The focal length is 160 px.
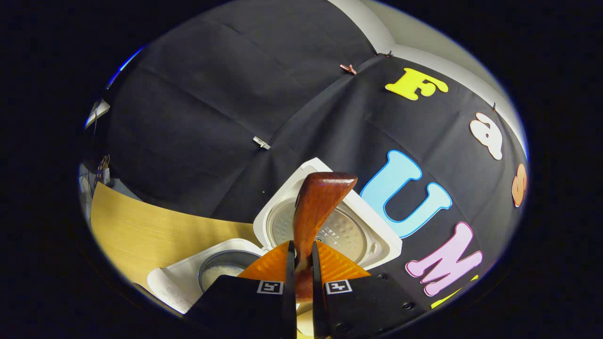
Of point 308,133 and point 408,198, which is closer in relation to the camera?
point 408,198

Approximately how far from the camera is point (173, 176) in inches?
23.15

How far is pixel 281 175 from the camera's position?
0.79m

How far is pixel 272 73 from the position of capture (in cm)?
71.3

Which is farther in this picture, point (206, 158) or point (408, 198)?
point (206, 158)

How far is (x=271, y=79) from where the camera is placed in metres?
0.73

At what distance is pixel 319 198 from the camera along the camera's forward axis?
94mm

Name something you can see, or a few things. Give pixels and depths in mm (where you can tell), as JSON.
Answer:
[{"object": "brown wooden spoon", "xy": [316, 202], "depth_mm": 94}, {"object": "raised lid", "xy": [351, 235]}, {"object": "pot", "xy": [221, 272]}]

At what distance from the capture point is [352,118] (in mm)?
673

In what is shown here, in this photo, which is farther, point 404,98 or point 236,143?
point 236,143

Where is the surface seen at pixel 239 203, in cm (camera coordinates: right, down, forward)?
(-40.5, 22.6, 89.2)

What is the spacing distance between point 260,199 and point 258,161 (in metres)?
0.26

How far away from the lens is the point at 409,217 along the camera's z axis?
436 millimetres

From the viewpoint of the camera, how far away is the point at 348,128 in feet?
2.21

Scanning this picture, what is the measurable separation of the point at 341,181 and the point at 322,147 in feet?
2.12

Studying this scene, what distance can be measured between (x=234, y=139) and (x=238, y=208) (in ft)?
1.59

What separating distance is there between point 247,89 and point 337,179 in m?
0.85

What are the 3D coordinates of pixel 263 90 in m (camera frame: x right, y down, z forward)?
(-0.226, -0.543, 0.742)
